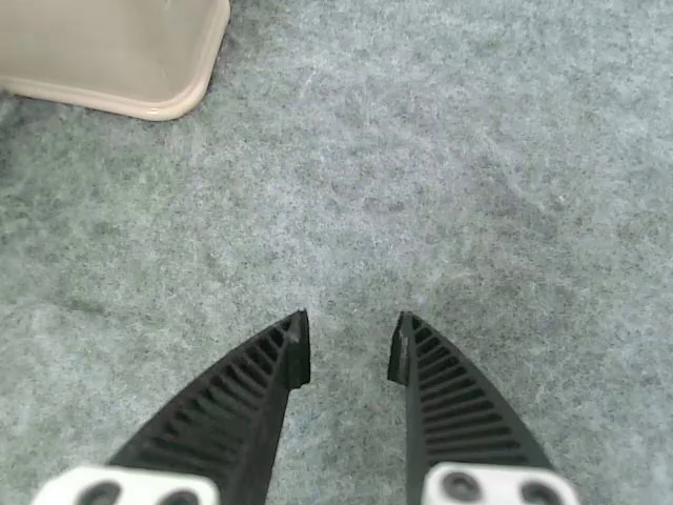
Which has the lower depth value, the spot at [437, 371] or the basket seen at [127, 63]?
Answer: The spot at [437, 371].
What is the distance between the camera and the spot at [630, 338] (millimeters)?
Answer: 168 mm.
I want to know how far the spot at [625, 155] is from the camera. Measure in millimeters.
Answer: 193 mm.
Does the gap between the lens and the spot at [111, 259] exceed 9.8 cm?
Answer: Yep.
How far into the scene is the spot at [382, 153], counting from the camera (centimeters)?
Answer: 19.0 cm.
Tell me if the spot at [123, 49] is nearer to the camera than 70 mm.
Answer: Nope.
